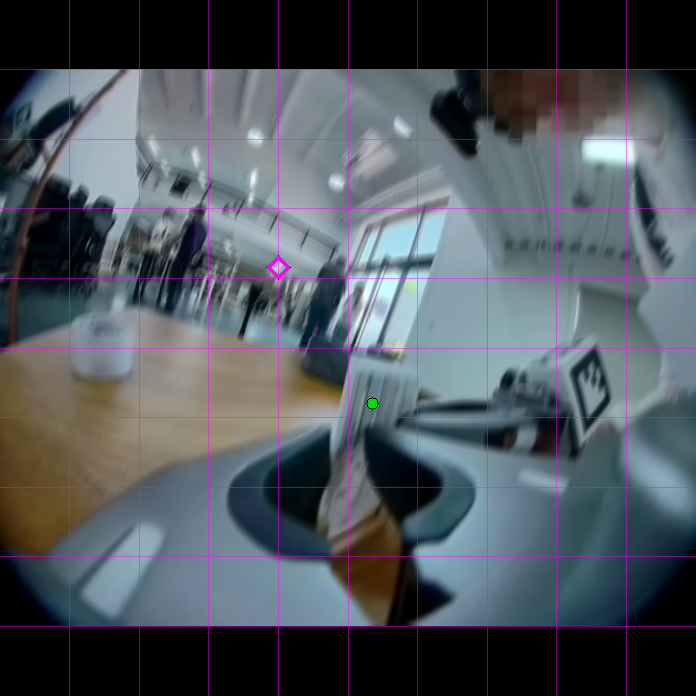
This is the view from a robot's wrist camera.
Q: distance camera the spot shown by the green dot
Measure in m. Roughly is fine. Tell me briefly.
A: Estimated at 0.1 m.
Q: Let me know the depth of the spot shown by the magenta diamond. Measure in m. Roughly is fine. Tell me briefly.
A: Close to 5.9 m.
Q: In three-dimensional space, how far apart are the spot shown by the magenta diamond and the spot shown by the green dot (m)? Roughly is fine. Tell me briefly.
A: I'd say 6.9 m.
